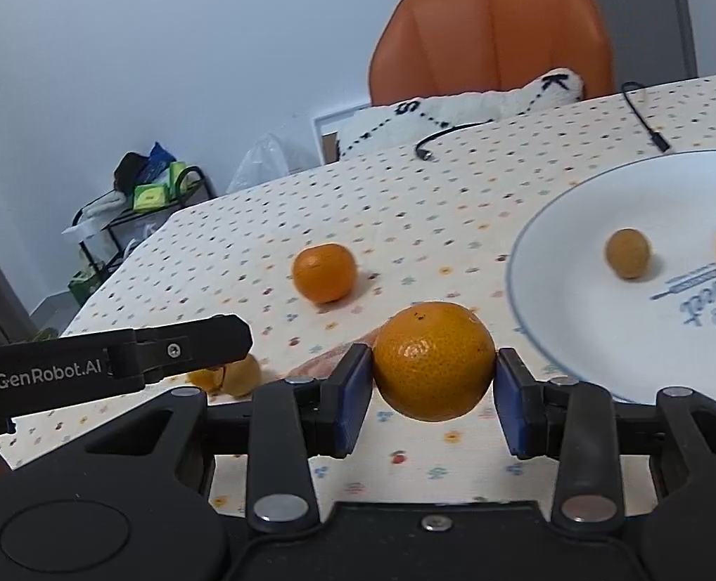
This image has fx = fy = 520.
How far is the mandarin seen at <434, 360> away from the white plate seen at <534, 225>? Measure in centimeters. Round it. Say it as you would aloud.
Seventeen centimetres
distance from camera to the brown longan seen at <627, 253>? Measure in centimeters. Round it. Say it as you would aloud.
Twenty-four centimetres
What's the length of the vector from point <228, 57> to the brown longan seen at <627, 253>? Measure in centimeters. Round it. Say it as you would aloud.
One hundred eighty centimetres
am i right that point <164, 350> is further from camera than the white plate seen at <534, 225>
No
What's farther from the viewpoint: the mandarin seen at <434, 360> or point <228, 57>?
Point <228, 57>
How long would a straight line from point <164, 350> to point <587, 249> be? Measure in centimeters. Round it. Say it as you would aloud.
Twenty-two centimetres
Not the pixel distance, the real one: how far is point <327, 195> from point <182, 205>? Measure in centimeters. Round it. Say it as you would aloud.
One hundred forty-nine centimetres
Which one is more distant from the lens: point <587, 249> or point <182, 205>?
Point <182, 205>
